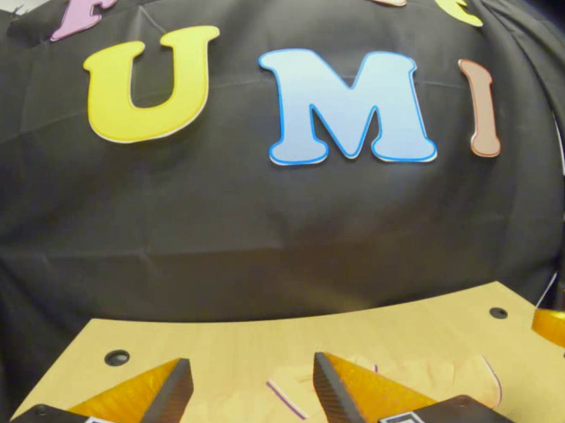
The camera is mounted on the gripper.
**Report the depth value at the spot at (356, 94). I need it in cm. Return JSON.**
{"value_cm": 54.1}

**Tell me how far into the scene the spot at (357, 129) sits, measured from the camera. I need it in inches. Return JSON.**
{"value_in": 21.9}

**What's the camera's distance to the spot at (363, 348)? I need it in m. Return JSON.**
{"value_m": 0.459}

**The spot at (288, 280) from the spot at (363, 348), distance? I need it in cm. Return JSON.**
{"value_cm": 24.5}

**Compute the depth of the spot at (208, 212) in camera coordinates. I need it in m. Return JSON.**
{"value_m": 0.564}

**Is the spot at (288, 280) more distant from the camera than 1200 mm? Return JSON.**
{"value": false}

